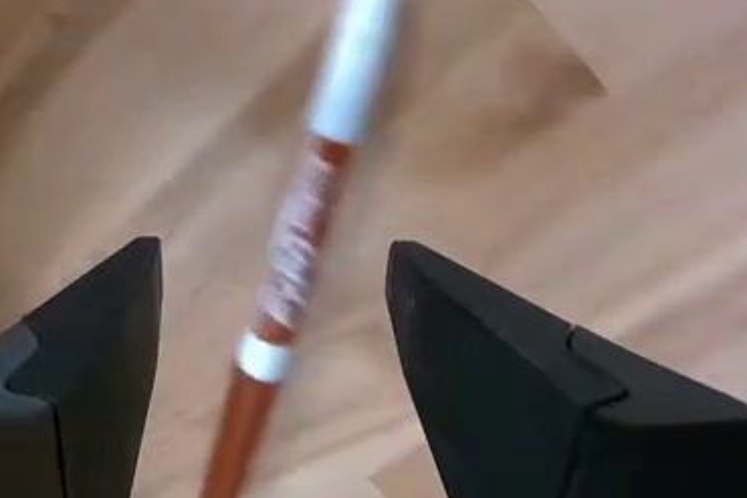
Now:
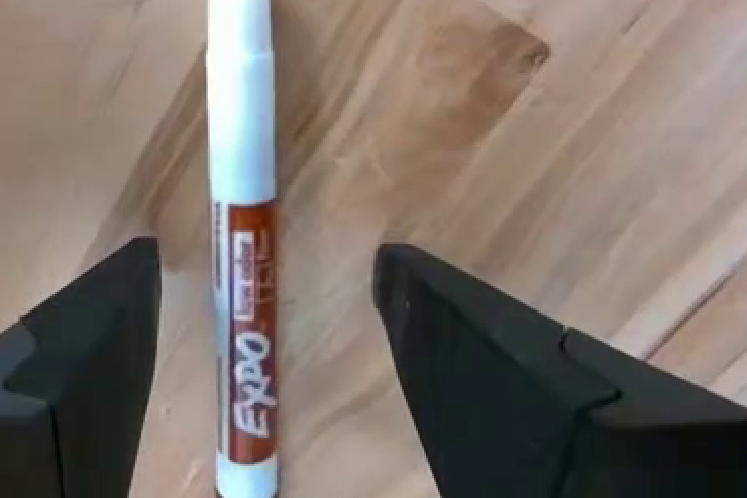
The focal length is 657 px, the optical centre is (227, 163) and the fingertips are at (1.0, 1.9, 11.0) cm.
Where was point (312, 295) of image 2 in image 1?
[360, 231]
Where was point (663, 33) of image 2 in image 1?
[697, 103]
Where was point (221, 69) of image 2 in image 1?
[344, 38]
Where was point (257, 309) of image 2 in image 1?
[314, 224]
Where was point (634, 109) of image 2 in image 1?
[654, 155]
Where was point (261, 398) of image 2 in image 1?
[294, 295]
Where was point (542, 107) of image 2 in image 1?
[583, 132]
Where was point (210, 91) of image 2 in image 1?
[331, 51]
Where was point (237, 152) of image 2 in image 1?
[337, 104]
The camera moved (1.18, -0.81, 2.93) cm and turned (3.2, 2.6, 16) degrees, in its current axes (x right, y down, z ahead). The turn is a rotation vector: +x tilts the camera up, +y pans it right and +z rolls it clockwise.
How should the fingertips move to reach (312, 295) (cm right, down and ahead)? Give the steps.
Same point in image 1: (360, 231)
Lens distortion: small
Corrected for the turn = (360, 231) rotated by (-3.2, -2.6, -16) degrees = (349, 232)
Disparity in y = 232 - 295 = -63 px
Pixels from centre = 232 - 163 = 69 px
Depth = (focal length * move down - pixels from centre * move ahead) / disparity = (657 * (-0.81) - 69 * 2.93) / (-63) = (-532.17 - 202.17) / (-63) = -734.34 / (-63) = 11.7 cm
Right of the camera = (x - centre x) * depth / focal length = (312 - 227) * 11.7 / 657 = 1.5 cm
Down from the camera = (y - centre y) * depth / focal length = (295 - 163) * 11.7 / 657 = 2.4 cm
Offset = (right, down, depth) - fingertips = (1.5, 2.4, 11.7) - (1.0, 1.9, 11.0) = (0.5, 0.5, 0.7) cm
If I closed now, would that point be between the fingertips? maybe
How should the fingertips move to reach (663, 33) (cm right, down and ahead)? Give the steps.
Same point in image 1: (697, 103)
Lens distortion: small
Corrected for the turn = (697, 103) rotated by (-3.2, -2.6, -16) degrees = (622, 22)
Disparity in x = 622 - 663 = -41 px
Pixels from centre = 622 - 227 = 395 px
Depth = (focal length * move right - pixels from centre * move ahead) / disparity = (657 * 1.18 - 395 * 2.93) / (-41) = (775.26 - 1157.35) / (-41) = -382.09 / (-41) = 9.3 cm
Right of the camera = (x - centre x) * depth / focal length = (663 - 227) * 9.3 / 657 = 6.2 cm
Down from the camera = (y - centre y) * depth / focal length = (33 - 163) * 9.3 / 657 = -1.8 cm
Offset = (right, down, depth) - fingertips = (6.2, -1.8, 9.3) - (1.0, 1.9, 11.0) = (5.2, -3.7, -1.7) cm
If I closed now, would that point be between the fingertips? no
